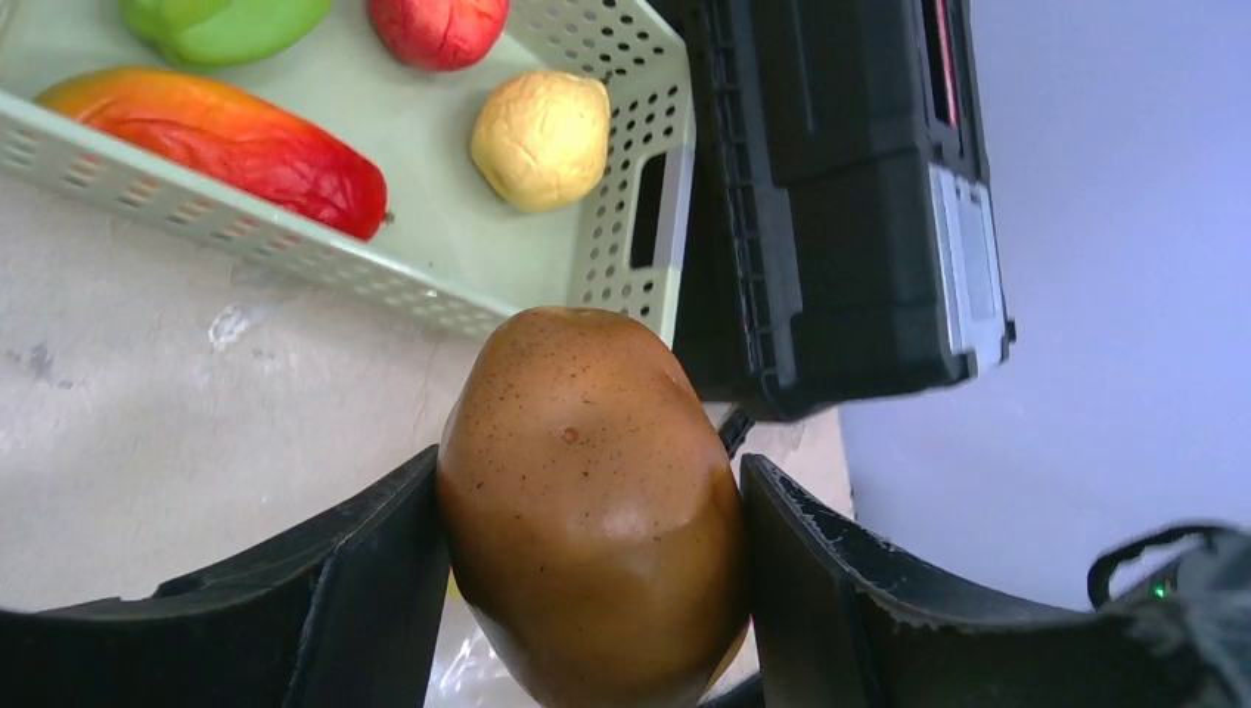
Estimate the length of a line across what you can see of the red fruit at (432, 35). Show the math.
Physical size ≈ 5.6 cm
Opposite edges: (379, 35), (499, 35)
Apparent size = 499 - 379 = 120 px
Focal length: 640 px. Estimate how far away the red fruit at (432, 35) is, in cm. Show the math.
Depth = focal length * physical size / apparent size = 640 * 5.6 / 120 = 29.9 cm
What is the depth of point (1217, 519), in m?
0.561
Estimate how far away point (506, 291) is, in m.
0.373
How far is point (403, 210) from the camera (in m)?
0.327
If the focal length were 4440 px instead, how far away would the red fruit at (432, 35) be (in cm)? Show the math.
Depth = focal length * physical size / apparent size = 4440 * 5.6 / 120 = 207.2 cm
